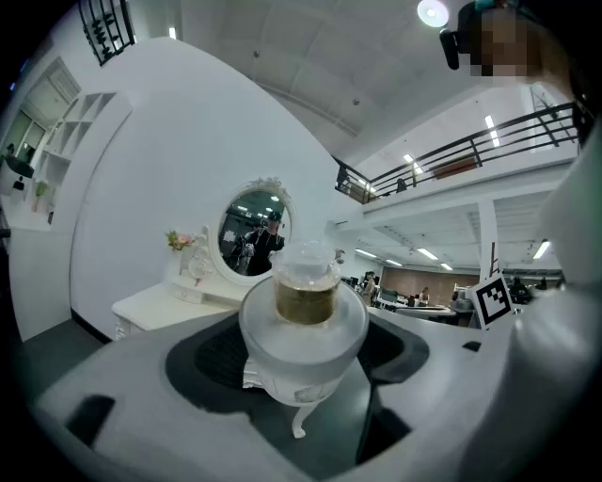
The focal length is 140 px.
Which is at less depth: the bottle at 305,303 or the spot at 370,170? the bottle at 305,303
